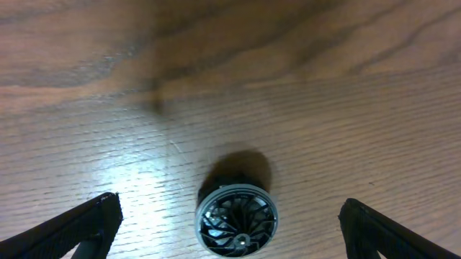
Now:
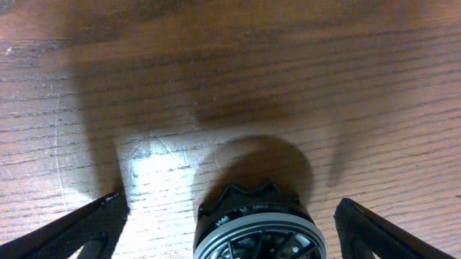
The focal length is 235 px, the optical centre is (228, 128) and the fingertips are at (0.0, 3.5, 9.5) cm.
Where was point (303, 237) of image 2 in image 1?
[260, 199]
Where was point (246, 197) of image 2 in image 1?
[228, 179]
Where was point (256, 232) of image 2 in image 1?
[232, 194]
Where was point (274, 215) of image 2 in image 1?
[243, 187]
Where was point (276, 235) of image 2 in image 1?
[244, 199]
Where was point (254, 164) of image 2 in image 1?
[232, 161]
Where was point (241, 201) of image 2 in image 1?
[225, 181]
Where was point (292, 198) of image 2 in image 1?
[257, 182]
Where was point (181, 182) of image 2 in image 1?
[187, 173]
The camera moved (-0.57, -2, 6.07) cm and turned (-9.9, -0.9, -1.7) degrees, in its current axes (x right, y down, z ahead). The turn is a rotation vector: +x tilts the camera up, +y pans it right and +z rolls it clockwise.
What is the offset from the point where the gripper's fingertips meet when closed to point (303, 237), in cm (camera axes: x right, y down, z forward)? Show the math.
Match in image 1: (260, 199)
Lens distortion: small
With the camera's turn undone = (260, 199) rotated by (9.9, 0.9, 1.7) degrees = (261, 158)
Disparity in y = 158 - 237 = -79 px
Pixels from centre = 158 - 128 = 30 px
Depth = (focal length * move down - pixels from centre * move ahead) / disparity = (235 * (-2) - 30 * 6.07) / (-79) = (-470 - 182.1) / (-79) = -652.1 / (-79) = 8.3 cm
Right of the camera = (x - centre x) * depth / focal length = (303 - 228) * 8.3 / 235 = 2.6 cm
Down from the camera = (y - centre y) * depth / focal length = (237 - 128) * 8.3 / 235 = 3.8 cm
From the fingertips = (right, down, depth) - fingertips = (2.6, 3.8, 8.3) - (0.0, 3.5, 9.5) = (2.6, 0.3, -1.2) cm
Between the fingers? maybe
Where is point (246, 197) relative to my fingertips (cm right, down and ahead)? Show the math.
Match in image 1: (228, 179)
Lens distortion: small
With the camera's turn undone = (228, 179) rotated by (9.9, 0.9, 1.7) degrees = (231, 138)
Disparity in y = 138 - 197 = -59 px
Pixels from centre = 138 - 128 = 10 px
Depth = (focal length * move down - pixels from centre * move ahead) / disparity = (235 * (-2) - 10 * 6.07) / (-59) = (-470 - 60.7) / (-59) = -530.7 / (-59) = 9.0 cm
Right of the camera = (x - centre x) * depth / focal length = (246 - 228) * 9.0 / 235 = 0.7 cm
Down from the camera = (y - centre y) * depth / focal length = (197 - 128) * 9.0 / 235 = 2.6 cm
From the fingertips = (right, down, depth) - fingertips = (0.7, 2.6, 9.0) - (0.0, 3.5, 9.5) = (0.7, -0.9, -0.5) cm
Between the fingers? yes
